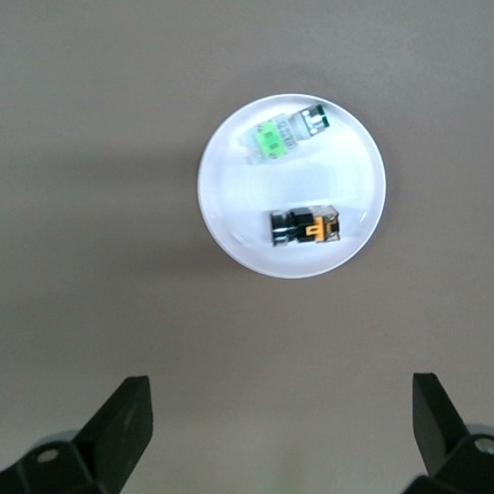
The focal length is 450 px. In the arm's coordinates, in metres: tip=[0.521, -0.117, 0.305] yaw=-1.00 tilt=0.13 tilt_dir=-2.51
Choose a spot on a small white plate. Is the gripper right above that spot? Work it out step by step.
Small white plate: pixel (228, 190)
Where the gripper would land: (294, 210)
Gap right in the picture ≈ -0.066 m
Gap up in the picture ≈ 0.017 m
Picture right, in the arm's axes = (cos(yaw), sin(yaw)) = (cos(-1.00), sin(-1.00)) = (0.540, -0.841)
Picture up, in the arm's axes = (-sin(yaw), cos(yaw)) = (0.841, 0.540)
Move = gap right × picture right + gap up × picture up = -0.066 × (0.540, -0.841) + 0.017 × (0.841, 0.540) = (-0.021, 0.065) m
Target = tip + move = (0.521, -0.117) + (-0.021, 0.065) = (0.500, -0.052) m
Length of the move = √((-0.021)² + 0.065²) = 0.068 m
Lined up (within 0.02 m)? 0.068 ≥ 0.02, so no
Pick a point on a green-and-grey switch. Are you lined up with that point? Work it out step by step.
Green-and-grey switch: pixel (283, 135)
Where the gripper would land: (294, 210)
Gap right in the picture ≈ -0.008 m
Gap up in the picture ≈ 0.074 m
Picture right, in the arm's axes = (cos(yaw), sin(yaw)) = (cos(-1.00), sin(-1.00)) = (0.540, -0.841)
Picture up, in the arm's axes = (-sin(yaw), cos(yaw)) = (0.841, 0.540)
Move = gap right × picture right + gap up × picture up = -0.008 × (0.540, -0.841) + 0.074 × (0.841, 0.540) = (0.058, 0.047) m
Target = tip + move = (0.521, -0.117) + (0.058, 0.047) = (0.579, -0.070) m
Length of the move = √(0.058² + 0.047²) = 0.075 m
Lined up (within 0.02 m)? 0.075 ≥ 0.02, so no
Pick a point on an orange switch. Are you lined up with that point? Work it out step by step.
Orange switch: pixel (304, 226)
Where the gripper would land: (294, 210)
Gap right in the picture ≈ 0.010 m
Gap up in the picture ≈ -0.011 m
Picture right, in the arm's axes = (cos(yaw), sin(yaw)) = (cos(-1.00), sin(-1.00)) = (0.540, -0.841)
Picture up, in the arm's axes = (-sin(yaw), cos(yaw)) = (0.841, 0.540)
Move = gap right × picture right + gap up × picture up = 0.010 × (0.540, -0.841) + (-0.011) × (0.841, 0.540) = (-0.004, -0.014) m
Target = tip + move = (0.521, -0.117) + (-0.004, -0.014) = (0.517, -0.131) m
Length of the move = √((-0.004)² + (-0.014)²) = 0.015 m
Lined up (within 0.02 m)? 0.015 < 0.02, so yes
